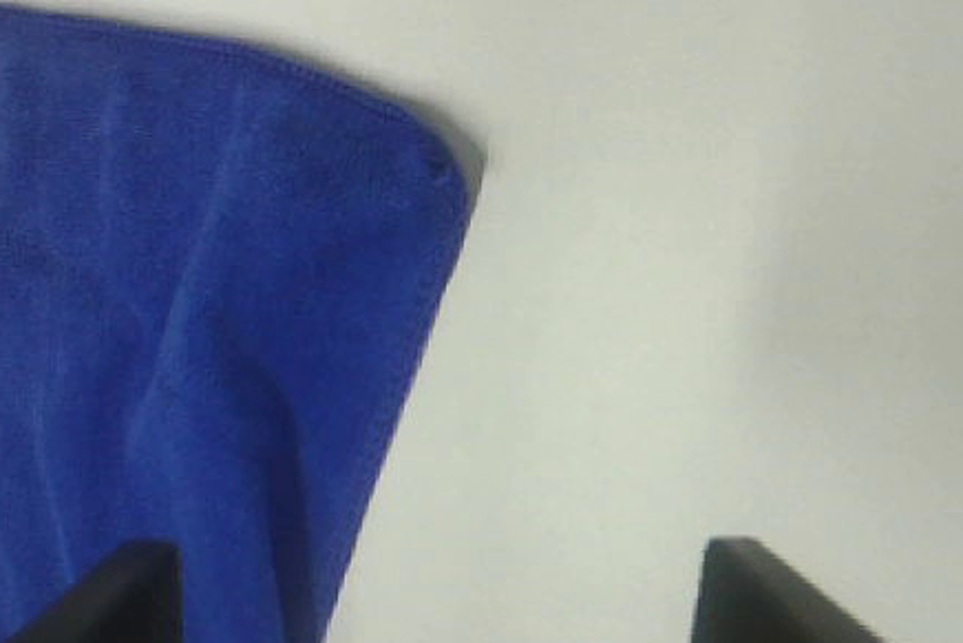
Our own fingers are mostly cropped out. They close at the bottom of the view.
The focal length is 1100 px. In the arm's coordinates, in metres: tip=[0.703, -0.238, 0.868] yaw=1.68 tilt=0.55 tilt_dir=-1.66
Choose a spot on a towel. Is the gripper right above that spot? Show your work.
Towel: at (85, 283)
Going straight down, the gripper lands at: (747, 348)
Offset right in the picture ~ -0.174 m
Offset up in the picture ~ -0.005 m (measured parallel to the ground, though from here the point appears above the landing spot)
Picture right, in the arm's axes = (cos(yaw), sin(yaw)) = (cos(1.68), sin(1.68)) = (-0.109, 0.994)
Picture up, in the arm's axes = (-sin(yaw), cos(yaw)) = (-0.994, -0.109)
Move = offset right * picture right + offset up * picture up = -0.174 * (-0.109, 0.994) + (-0.005) * (-0.994, -0.109) = (0.024, -0.172) m
Target = tip + move = (0.703, -0.238) + (0.024, -0.172) = (0.727, -0.410) m
Distance to move = sqrt(0.024**2 + (-0.172)**2) = 0.174 m
Lined up (within 0.02 m)? 0.174 >= 0.02, so no
